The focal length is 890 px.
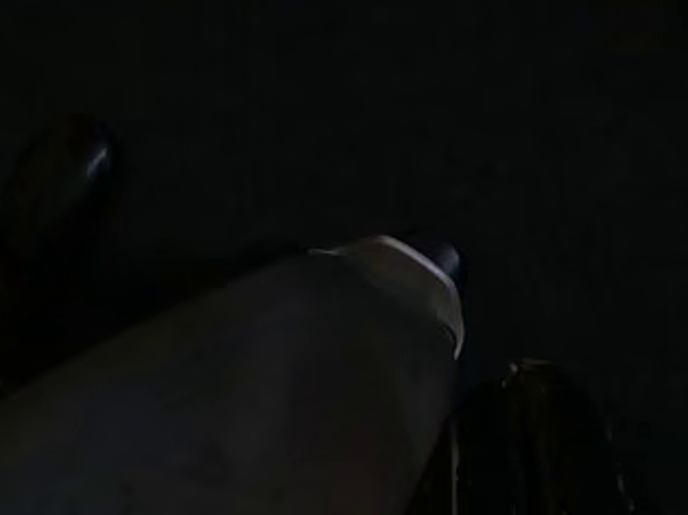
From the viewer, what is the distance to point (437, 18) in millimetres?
608

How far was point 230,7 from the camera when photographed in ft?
2.072

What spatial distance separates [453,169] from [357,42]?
0.366ft

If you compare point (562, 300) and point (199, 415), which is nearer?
point (199, 415)

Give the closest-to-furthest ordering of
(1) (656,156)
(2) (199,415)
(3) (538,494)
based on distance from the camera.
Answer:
(3) (538,494) < (2) (199,415) < (1) (656,156)

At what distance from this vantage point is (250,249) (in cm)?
63.3

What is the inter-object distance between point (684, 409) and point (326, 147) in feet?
0.998

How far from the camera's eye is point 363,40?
24.31 inches

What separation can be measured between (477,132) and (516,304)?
0.399 ft

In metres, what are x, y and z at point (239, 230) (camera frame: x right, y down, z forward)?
(-0.072, -0.019, 0.633)

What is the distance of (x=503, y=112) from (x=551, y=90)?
36mm

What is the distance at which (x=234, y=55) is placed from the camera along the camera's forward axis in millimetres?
632

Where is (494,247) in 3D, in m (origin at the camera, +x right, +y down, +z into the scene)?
(0.104, -0.007, 0.601)

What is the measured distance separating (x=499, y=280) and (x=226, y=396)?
19.20 inches

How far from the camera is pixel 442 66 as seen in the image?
23.94 inches

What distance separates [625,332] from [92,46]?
423mm

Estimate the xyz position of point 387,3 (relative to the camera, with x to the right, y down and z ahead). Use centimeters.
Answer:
(3.1, -17.7, 61.4)

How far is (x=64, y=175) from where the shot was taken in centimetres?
62.4

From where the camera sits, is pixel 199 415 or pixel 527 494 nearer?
pixel 527 494

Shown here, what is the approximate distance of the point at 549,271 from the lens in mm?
594

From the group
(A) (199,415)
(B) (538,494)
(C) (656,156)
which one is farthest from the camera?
(C) (656,156)

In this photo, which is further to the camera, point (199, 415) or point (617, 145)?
point (617, 145)

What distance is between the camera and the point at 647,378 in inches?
22.93
